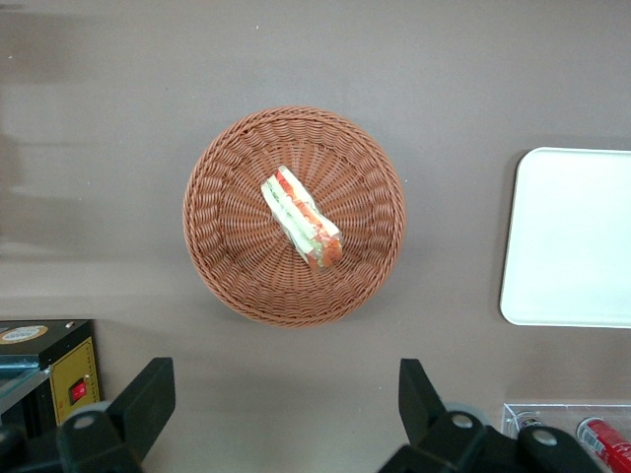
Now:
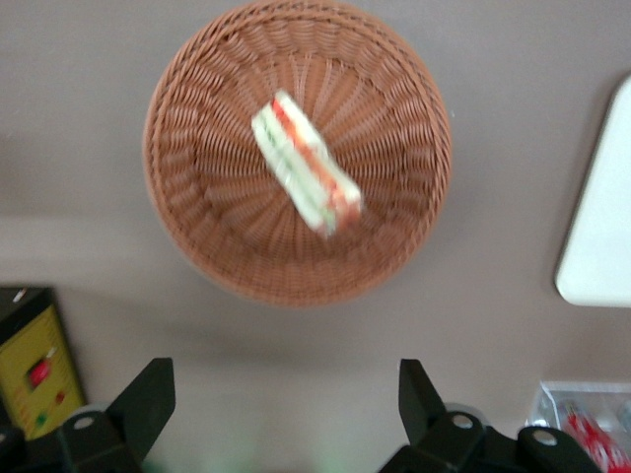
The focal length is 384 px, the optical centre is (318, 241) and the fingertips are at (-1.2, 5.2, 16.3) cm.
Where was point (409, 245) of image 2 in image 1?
[379, 275]
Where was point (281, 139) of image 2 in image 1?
[283, 196]
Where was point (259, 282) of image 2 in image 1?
[265, 307]
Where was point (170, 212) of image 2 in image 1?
[199, 251]
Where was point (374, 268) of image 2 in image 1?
[353, 293]
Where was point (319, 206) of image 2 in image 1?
[309, 238]
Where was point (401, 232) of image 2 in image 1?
[372, 266]
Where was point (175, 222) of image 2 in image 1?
[202, 259]
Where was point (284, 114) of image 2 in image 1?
[285, 180]
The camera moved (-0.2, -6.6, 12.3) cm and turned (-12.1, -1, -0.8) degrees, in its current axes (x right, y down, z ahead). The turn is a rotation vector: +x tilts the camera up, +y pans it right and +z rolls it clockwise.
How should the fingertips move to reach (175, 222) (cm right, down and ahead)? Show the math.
Match in image 1: (202, 259)
Lens distortion: small
With the camera's turn undone = (202, 259) rotated by (12.1, 1, 0.8) degrees = (208, 176)
Disparity in y = 176 - 222 = -46 px
Pixels from centre = 176 - 241 = -65 px
Depth = (focal length * move down - pixels from centre * move ahead) / disparity = (384 * (-6.6) - (-65) * 12.3) / (-46) = (-2534.4 - (-799.5)) / (-46) = -1734.9 / (-46) = 37.7 cm
Right of the camera = (x - centre x) * depth / focal length = (175 - 318) * 37.7 / 384 = -14.0 cm
Down from the camera = (y - centre y) * depth / focal length = (222 - 241) * 37.7 / 384 = -1.9 cm
From the fingertips = (right, down, depth) - fingertips = (-14.0, -1.9, 37.7) - (-1.2, 5.2, 16.3) = (-12.8, -7.1, 21.4) cm
Would the fingertips close on that exact spot? no
